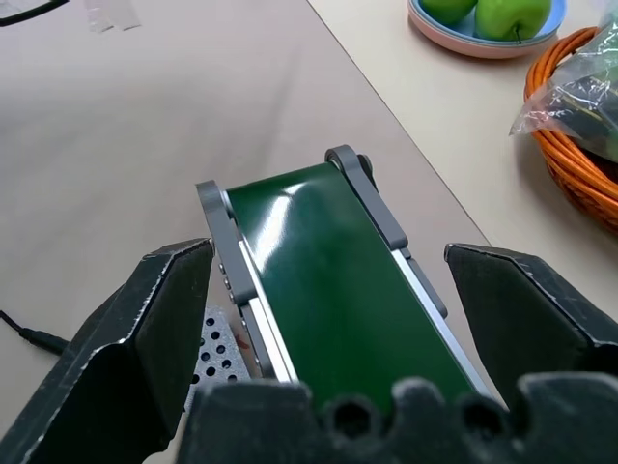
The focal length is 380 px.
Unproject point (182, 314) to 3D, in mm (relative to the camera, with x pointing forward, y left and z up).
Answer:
(75, 24, -17)

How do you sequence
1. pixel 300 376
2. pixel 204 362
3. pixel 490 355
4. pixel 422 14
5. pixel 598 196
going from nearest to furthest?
pixel 490 355 → pixel 300 376 → pixel 204 362 → pixel 598 196 → pixel 422 14

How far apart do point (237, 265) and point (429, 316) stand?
0.354 feet

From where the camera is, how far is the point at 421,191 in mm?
333

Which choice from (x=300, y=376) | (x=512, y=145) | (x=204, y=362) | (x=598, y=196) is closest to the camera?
(x=300, y=376)

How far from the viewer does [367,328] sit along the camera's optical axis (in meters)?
0.20

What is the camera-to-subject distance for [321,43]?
0.45 metres

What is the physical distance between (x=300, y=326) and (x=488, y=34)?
1.284ft

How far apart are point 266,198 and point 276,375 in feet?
0.37

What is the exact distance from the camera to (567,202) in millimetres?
332

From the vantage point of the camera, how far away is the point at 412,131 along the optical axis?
37.7cm

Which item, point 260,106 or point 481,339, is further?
point 260,106

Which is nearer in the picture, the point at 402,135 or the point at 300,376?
the point at 300,376

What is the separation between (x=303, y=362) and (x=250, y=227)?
87 mm

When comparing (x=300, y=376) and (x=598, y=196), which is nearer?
(x=300, y=376)

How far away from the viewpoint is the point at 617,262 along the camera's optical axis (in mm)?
298

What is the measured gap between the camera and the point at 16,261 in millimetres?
278

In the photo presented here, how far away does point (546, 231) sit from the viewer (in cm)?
31.5

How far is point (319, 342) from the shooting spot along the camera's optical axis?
0.629 ft

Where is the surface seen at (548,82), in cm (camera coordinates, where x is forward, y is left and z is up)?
(29.9, -19.4, 11.8)

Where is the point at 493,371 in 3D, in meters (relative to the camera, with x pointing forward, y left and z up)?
(0.082, -0.041, -0.030)

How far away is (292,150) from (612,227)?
0.871 feet
